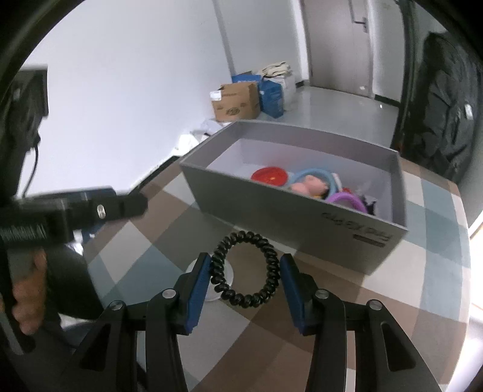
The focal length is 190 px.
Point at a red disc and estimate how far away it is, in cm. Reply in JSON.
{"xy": [269, 177], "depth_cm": 20.6}
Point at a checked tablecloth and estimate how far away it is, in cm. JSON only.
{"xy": [385, 291], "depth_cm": 10.7}
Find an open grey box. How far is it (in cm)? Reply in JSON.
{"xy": [272, 205], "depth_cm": 12.6}
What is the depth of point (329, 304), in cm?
6.4
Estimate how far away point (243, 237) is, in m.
0.127
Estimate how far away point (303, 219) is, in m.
0.119
